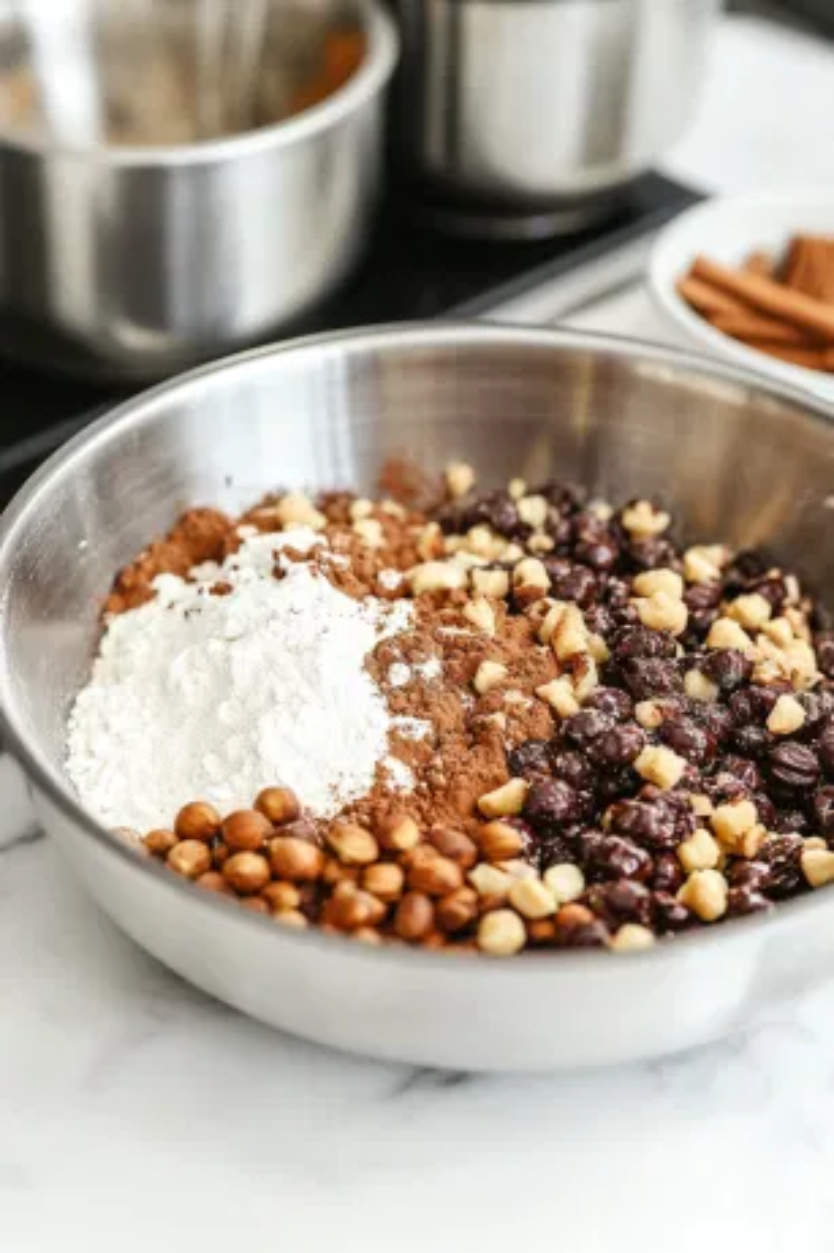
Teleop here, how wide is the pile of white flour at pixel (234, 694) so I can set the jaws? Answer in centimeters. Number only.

11.0

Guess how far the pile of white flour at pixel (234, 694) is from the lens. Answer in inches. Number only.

30.6

